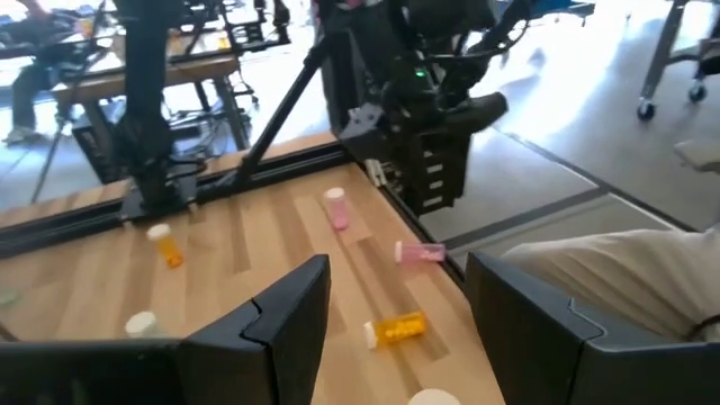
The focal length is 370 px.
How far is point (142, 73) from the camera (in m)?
0.496
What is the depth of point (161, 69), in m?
0.505
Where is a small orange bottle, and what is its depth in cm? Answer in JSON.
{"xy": [386, 331], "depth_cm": 38.7}
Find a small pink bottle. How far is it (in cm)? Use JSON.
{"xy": [335, 206], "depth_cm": 54.0}
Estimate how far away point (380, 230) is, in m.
0.553
